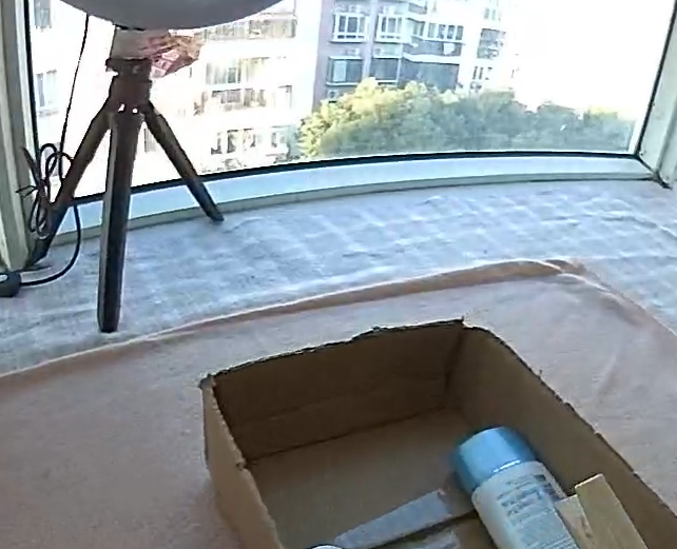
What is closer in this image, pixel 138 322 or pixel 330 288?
pixel 138 322

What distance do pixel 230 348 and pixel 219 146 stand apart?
10.98 inches

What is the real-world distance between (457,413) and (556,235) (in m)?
0.35

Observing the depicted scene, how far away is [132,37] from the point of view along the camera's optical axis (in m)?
0.42

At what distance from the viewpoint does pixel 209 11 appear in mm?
398

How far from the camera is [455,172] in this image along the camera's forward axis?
0.75 metres

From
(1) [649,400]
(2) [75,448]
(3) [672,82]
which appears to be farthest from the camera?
(3) [672,82]

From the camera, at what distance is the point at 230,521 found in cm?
30.5

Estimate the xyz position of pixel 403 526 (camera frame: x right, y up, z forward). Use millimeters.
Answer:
(34, -127, 310)

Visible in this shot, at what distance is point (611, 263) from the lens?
24.86 inches

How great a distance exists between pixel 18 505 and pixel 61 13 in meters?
0.39

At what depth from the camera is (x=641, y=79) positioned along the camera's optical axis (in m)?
0.88

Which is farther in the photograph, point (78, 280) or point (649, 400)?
point (78, 280)

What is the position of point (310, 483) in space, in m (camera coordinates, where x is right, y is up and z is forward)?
(-0.015, -0.110, 0.330)

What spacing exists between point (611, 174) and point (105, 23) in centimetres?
70.9

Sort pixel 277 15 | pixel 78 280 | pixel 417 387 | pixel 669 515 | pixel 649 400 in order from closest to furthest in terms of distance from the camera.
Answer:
1. pixel 669 515
2. pixel 417 387
3. pixel 649 400
4. pixel 78 280
5. pixel 277 15

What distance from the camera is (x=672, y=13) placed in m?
0.83

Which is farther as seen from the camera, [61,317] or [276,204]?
[276,204]

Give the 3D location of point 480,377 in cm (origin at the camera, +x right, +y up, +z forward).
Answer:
(8.3, -5.8, 36.9)

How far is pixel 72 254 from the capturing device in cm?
53.2

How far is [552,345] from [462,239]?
17.8 cm

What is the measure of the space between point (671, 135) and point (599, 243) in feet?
1.22

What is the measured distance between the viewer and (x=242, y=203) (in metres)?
0.63
